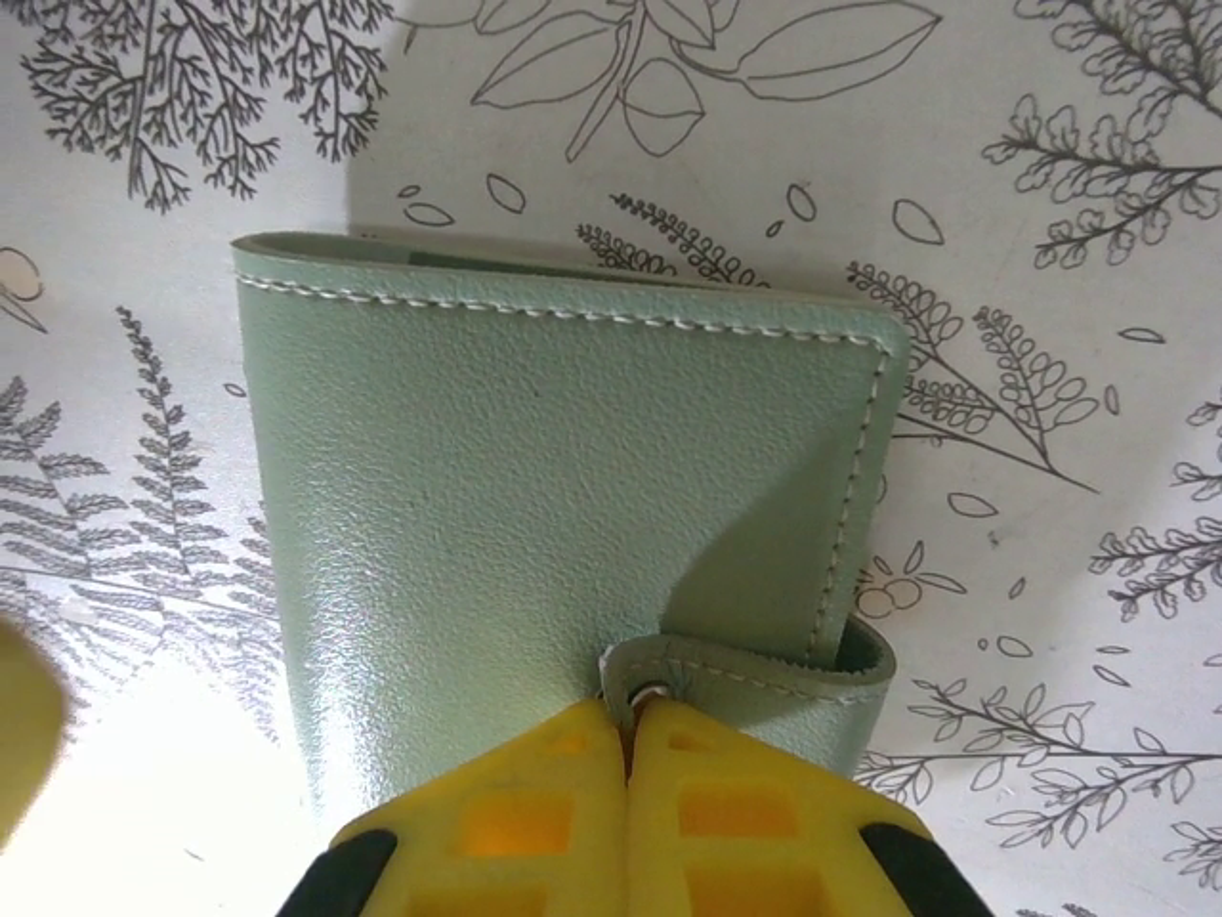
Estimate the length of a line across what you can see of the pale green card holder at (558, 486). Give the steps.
Actual size ≈ 7.4 cm
Opposite edges: (269, 534), (880, 468)
Apparent size = √((880 - 269)² + (534 - 468)²) = 615 px
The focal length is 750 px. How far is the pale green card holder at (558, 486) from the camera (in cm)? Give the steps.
Depth = focal length · actual size / apparent size = 750 · 7.4 / 615 = 9.0 cm
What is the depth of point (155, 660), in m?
0.129
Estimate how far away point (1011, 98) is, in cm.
7.8
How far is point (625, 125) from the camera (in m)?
0.084
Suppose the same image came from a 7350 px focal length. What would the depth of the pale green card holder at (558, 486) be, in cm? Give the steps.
Depth = focal length · actual size / apparent size = 7350 · 7.4 / 615 = 88.4 cm
